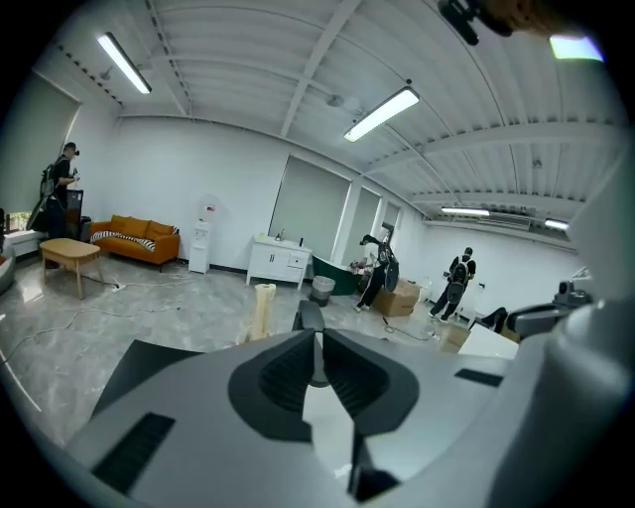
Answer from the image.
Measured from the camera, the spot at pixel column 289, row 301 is 7 feet away.
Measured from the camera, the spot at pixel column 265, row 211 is 9 feet away.
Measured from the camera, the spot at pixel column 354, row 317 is 7 feet away.
